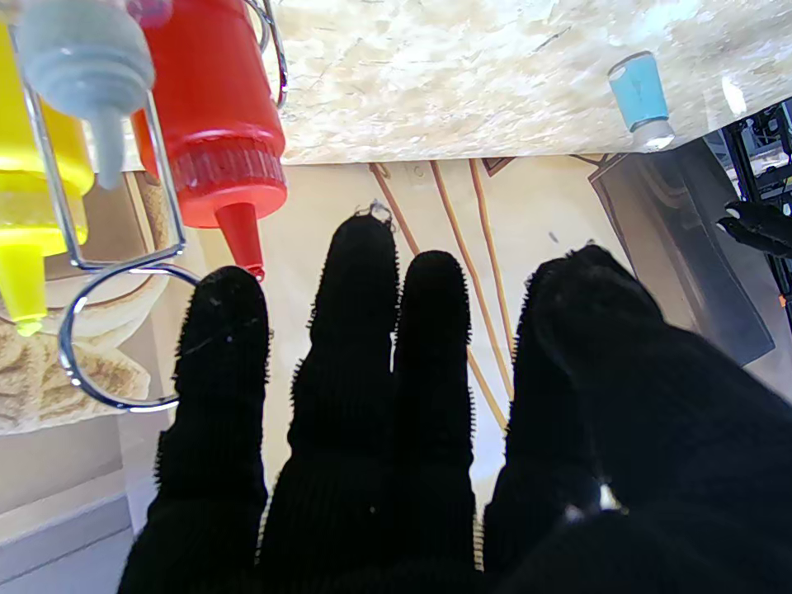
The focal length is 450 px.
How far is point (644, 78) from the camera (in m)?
0.440
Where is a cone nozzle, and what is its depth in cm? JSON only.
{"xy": [215, 124], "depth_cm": 13.6}
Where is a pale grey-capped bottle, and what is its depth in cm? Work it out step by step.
Position in the image: (87, 65)
Edges: (50, 105), (144, 37)
Apparent size = √((144 − 50)² + (105 − 37)²) = 116 px
Actual size ≈ 2.1 cm
Distance = focal length × actual size ÷ apparent size = 450 × 2.1 ÷ 116 = 8.1 cm
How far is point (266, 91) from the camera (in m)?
0.151
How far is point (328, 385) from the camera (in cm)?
8.3
